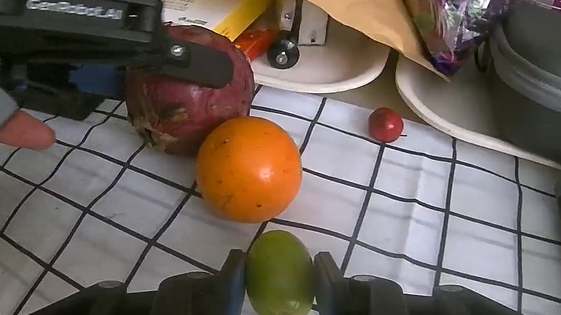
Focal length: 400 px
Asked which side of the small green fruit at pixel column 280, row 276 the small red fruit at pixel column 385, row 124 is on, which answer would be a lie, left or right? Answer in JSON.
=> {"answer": "left"}
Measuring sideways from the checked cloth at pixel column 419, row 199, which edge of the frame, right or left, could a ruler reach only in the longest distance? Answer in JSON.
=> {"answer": "left"}
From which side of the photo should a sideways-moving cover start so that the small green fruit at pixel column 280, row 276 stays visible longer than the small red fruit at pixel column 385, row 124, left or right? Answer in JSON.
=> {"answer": "right"}
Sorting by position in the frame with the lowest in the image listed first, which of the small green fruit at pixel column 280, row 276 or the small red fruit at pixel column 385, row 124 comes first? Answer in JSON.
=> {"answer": "the small green fruit"}
